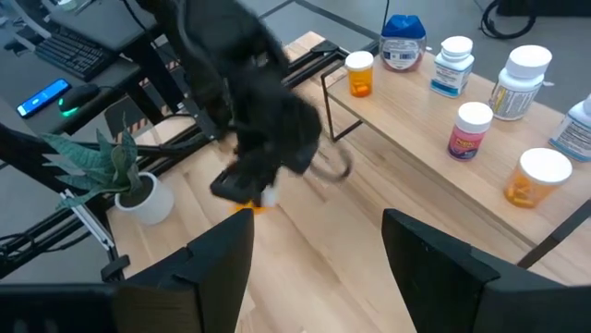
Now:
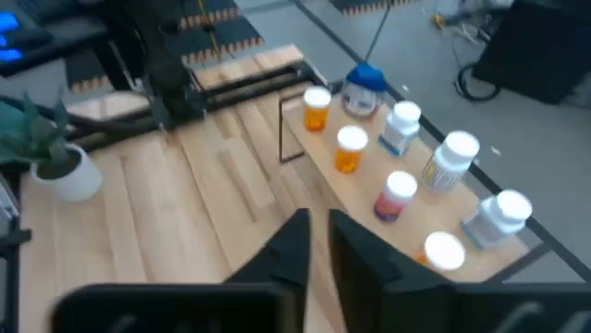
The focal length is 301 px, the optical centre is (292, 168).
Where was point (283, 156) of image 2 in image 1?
[335, 135]
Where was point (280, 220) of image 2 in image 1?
[349, 192]
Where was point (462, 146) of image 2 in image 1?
[532, 58]
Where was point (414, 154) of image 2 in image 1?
[473, 91]
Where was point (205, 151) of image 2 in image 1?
hidden
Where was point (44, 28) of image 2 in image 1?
[90, 81]
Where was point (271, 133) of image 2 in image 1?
hidden
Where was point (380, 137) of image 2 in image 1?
[433, 82]
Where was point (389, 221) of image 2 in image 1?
[468, 158]
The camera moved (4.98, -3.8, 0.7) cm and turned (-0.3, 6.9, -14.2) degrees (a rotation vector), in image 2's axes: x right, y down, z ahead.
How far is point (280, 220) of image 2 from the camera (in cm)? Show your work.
Match in image 1: (349, 192)
Lens distortion: small
With the camera's turn undone = (349, 192) rotated by (0.3, -6.9, 14.2) degrees = (305, 199)
Disparity in x = 305 - 280 = 25 px
Pixels from centre = 305 - 292 = 13 px
Depth = (focal length * move right - pixels from centre * move ahead) / disparity = (301 * 4.98 - 13 * 0.7) / 25 = (1498.98 - 9.1) / 25 = 1489.88 / 25 = 59.6 cm
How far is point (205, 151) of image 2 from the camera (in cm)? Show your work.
Match in image 1: hidden, so can't triangulate
Depth ≈ 69.7 cm
